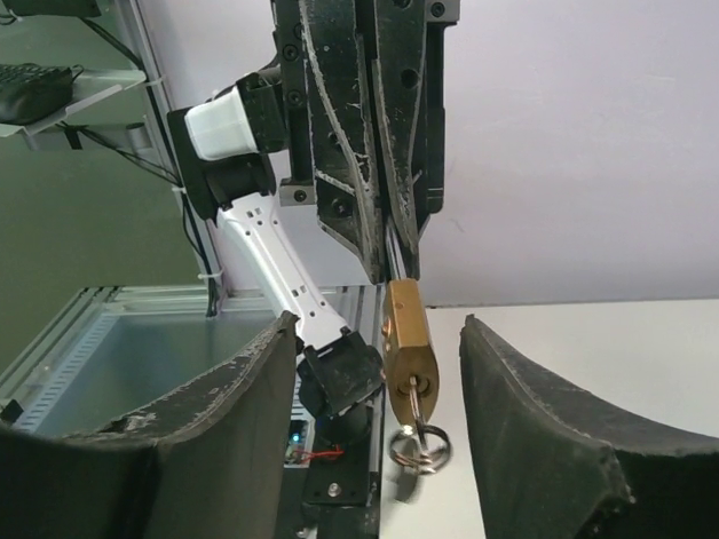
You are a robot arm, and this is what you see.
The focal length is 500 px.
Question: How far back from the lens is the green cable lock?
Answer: Not in frame.

